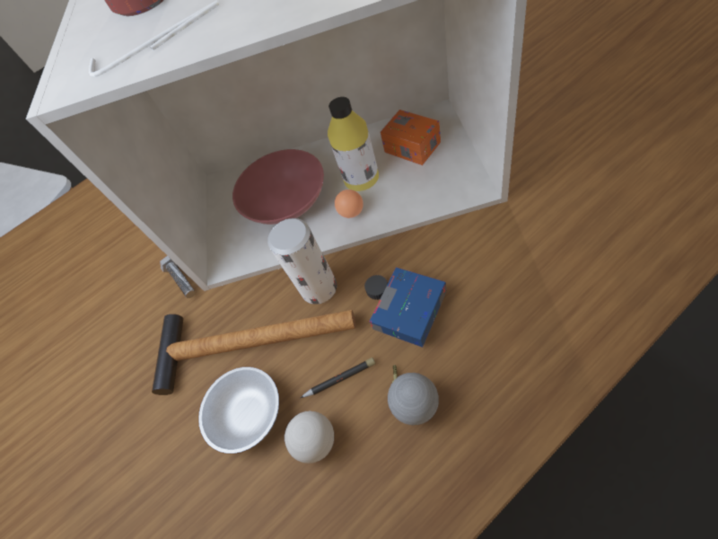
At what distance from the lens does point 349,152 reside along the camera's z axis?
0.639 m

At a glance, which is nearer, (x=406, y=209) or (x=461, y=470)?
(x=461, y=470)

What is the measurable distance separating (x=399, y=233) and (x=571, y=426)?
0.333m

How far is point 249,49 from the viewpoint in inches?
15.75

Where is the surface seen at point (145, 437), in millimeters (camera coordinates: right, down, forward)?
(-276, 217, 576)

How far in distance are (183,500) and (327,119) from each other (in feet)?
1.966

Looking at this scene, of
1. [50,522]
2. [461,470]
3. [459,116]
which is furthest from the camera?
[459,116]

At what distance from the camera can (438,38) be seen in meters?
0.683

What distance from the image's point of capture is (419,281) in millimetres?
580

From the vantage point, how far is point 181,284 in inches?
26.49

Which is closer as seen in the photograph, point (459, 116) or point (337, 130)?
point (337, 130)

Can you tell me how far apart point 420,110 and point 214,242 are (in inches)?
16.43

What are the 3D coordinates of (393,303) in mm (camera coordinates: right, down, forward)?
(44, 43, 571)

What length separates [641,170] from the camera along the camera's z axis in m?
0.628

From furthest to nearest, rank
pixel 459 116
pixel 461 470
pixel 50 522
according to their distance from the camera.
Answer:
1. pixel 459 116
2. pixel 50 522
3. pixel 461 470

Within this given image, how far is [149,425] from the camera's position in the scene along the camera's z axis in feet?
1.914

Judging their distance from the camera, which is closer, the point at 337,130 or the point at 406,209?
the point at 337,130

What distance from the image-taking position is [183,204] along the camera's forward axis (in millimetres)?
674

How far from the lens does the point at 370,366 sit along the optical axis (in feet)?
1.819

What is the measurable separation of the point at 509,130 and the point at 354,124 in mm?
206

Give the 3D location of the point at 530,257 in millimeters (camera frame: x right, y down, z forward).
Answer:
(229, -16, 593)

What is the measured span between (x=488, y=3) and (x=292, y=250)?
343 mm

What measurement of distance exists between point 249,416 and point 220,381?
0.058 metres
